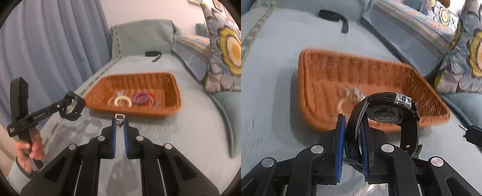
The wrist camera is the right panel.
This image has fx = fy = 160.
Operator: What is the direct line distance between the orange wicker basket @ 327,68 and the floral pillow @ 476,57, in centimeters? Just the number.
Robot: 48.0
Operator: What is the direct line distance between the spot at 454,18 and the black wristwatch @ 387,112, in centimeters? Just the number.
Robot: 165.9
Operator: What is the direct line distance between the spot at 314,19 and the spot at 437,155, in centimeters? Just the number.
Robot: 80.3
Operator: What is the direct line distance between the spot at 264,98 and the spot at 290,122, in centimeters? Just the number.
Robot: 7.2
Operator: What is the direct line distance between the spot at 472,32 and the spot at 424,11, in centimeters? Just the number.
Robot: 89.3
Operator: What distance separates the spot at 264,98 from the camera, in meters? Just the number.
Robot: 0.244
